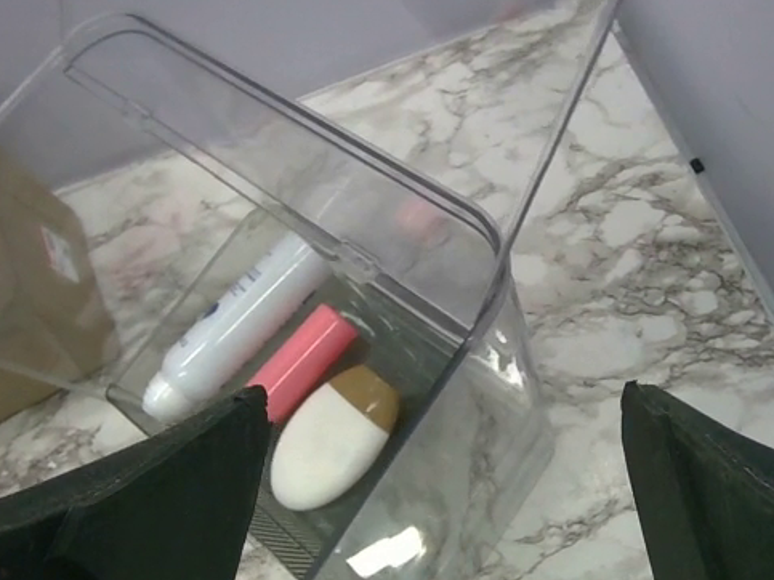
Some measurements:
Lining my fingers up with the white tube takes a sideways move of 15.6 centimeters to the left.
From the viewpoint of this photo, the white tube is 41.6 centimeters away.
